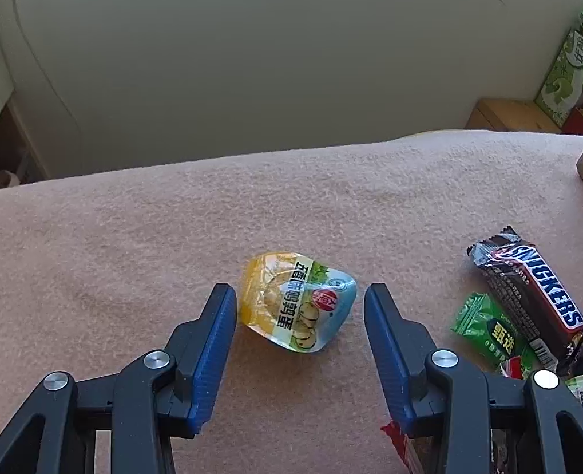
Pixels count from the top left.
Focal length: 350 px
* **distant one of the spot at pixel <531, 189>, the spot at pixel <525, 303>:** the spot at pixel <531, 189>
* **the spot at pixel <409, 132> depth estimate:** 29 inches
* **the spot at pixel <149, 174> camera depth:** 7 inches
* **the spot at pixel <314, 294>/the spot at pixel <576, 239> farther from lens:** the spot at pixel <576, 239>
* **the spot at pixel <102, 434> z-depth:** 4 inches
